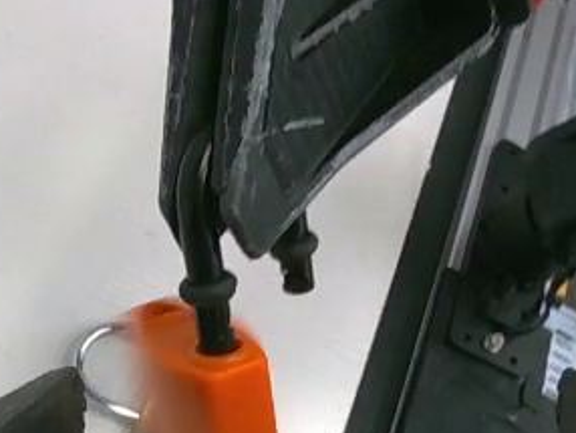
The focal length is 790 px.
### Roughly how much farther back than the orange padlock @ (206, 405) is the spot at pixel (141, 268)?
about 36.5cm

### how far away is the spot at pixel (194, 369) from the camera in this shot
about 14.4cm

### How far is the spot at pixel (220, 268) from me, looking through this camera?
about 14.5cm

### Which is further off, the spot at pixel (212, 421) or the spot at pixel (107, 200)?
the spot at pixel (107, 200)

